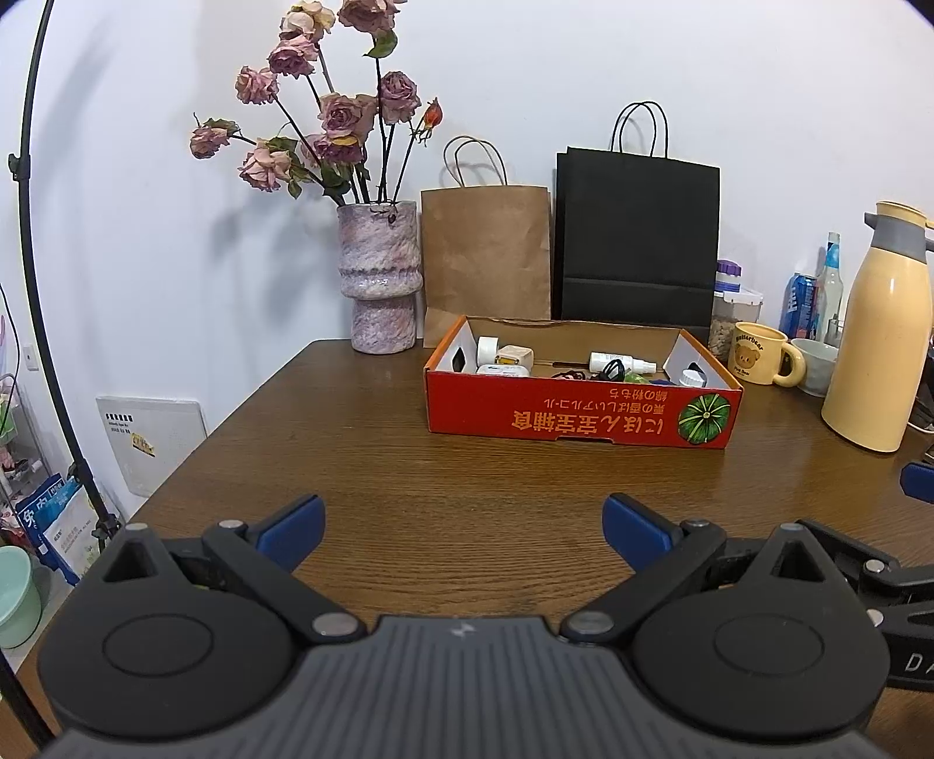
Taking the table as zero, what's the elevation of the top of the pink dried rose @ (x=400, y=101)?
It reaches 0.414 m.
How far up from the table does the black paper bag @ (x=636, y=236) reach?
Its top is 0.309 m up.
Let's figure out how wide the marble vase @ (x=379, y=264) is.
Roughly 0.127 m.
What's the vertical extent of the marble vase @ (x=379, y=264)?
Its top is 0.225 m up.
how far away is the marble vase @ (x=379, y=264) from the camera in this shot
It's roughly 0.621 m from the lens.
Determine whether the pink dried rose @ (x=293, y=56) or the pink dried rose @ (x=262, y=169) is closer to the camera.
The pink dried rose @ (x=293, y=56).
